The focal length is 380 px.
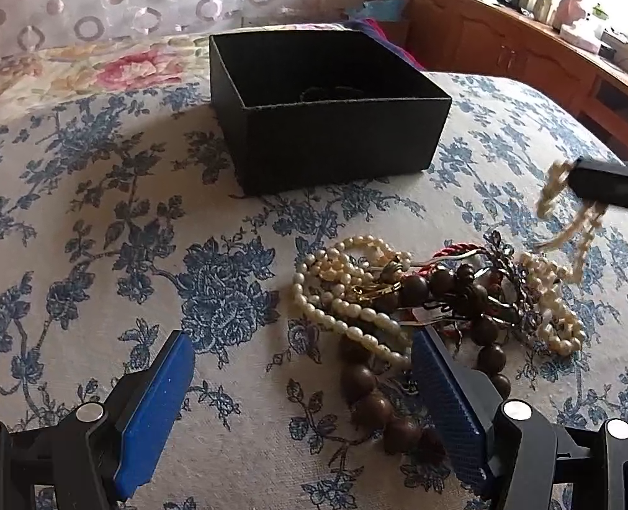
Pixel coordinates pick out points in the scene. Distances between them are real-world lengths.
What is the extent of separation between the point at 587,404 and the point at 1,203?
14.24 inches

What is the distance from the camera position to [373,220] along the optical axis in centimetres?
21.1

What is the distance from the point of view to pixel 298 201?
0.214 meters

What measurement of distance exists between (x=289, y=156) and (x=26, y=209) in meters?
0.167

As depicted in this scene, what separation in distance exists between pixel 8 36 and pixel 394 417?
7.381 ft

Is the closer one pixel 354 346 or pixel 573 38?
pixel 354 346

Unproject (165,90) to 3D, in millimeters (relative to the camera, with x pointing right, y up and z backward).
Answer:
(-126, 139, -286)

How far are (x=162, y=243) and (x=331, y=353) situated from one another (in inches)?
3.93

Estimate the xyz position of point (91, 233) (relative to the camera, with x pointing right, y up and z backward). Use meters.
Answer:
(-0.120, 0.010, -0.181)

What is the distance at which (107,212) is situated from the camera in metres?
0.192

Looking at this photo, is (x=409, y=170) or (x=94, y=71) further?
(x=94, y=71)

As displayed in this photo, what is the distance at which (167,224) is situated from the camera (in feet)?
0.630

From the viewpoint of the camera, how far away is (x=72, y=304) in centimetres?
15.2

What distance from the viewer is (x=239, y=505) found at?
11.2 centimetres

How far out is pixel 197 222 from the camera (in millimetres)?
195

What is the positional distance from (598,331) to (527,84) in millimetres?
1406

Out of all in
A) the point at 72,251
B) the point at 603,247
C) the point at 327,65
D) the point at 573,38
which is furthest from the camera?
the point at 573,38

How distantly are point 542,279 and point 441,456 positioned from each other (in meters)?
0.102

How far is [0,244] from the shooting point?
167 millimetres

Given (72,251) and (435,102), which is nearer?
(72,251)

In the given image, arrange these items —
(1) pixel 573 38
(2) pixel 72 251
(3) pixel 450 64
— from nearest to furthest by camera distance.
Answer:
1. (2) pixel 72 251
2. (1) pixel 573 38
3. (3) pixel 450 64

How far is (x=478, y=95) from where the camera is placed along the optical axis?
1.172ft

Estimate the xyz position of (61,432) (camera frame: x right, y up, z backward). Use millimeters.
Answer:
(-53, -38, -61)
